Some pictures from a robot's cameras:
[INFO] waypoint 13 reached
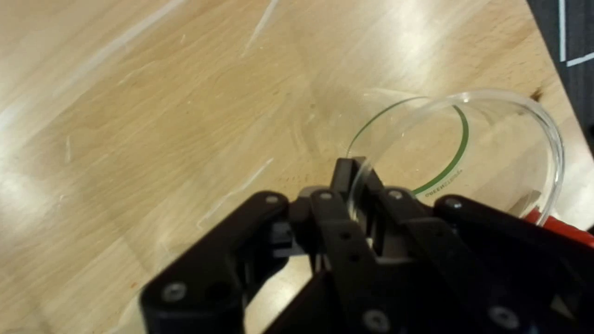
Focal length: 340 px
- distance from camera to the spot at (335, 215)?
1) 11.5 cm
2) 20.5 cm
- 1
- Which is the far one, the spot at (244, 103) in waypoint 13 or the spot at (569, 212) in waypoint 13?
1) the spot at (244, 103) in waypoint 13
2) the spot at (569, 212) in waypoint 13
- 2
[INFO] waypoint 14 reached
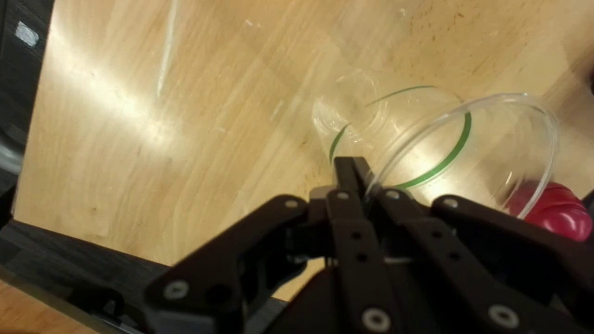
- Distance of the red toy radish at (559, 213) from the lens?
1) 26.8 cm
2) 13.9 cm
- 1
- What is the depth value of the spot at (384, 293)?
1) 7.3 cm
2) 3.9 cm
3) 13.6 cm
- 1
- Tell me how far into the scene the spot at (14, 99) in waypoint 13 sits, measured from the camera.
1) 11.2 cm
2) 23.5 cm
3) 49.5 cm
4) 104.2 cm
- 2
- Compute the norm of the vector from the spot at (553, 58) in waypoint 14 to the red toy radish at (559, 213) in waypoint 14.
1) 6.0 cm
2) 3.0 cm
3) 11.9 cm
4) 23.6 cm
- 3
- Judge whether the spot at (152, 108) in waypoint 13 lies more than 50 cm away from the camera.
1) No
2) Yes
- 1
